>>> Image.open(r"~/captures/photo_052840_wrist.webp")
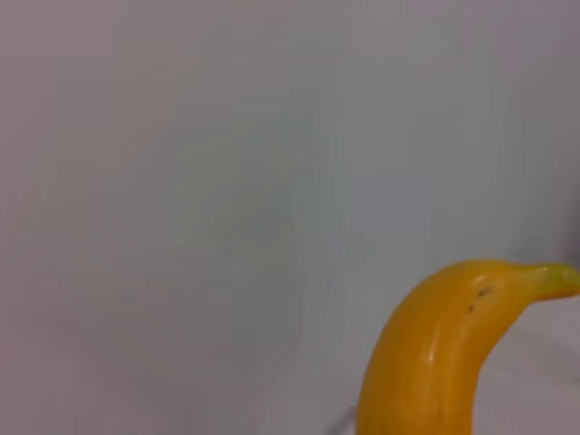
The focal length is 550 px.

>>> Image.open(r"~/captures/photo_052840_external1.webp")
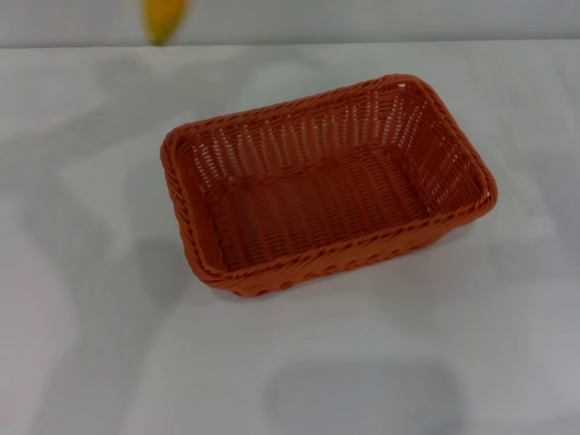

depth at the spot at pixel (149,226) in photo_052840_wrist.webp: 11.6 inches
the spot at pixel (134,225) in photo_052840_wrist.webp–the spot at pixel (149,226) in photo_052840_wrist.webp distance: 0.4 inches
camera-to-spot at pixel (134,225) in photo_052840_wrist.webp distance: 11.4 inches
